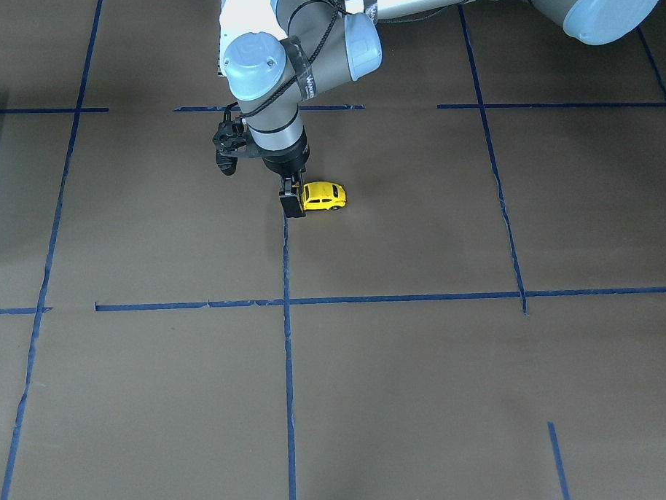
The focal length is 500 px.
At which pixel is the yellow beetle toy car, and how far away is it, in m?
(315, 195), 0.873 m
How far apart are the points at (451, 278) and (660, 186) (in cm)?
47.0
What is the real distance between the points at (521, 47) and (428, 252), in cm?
53.8
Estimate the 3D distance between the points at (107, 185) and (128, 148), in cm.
8.3
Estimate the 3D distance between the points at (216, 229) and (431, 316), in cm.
39.7
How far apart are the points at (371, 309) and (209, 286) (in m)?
0.273
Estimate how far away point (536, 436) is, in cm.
75.6
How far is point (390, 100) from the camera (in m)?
1.014
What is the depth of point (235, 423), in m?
0.753
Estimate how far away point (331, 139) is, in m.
0.968
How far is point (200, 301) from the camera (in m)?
0.830
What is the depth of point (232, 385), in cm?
77.5
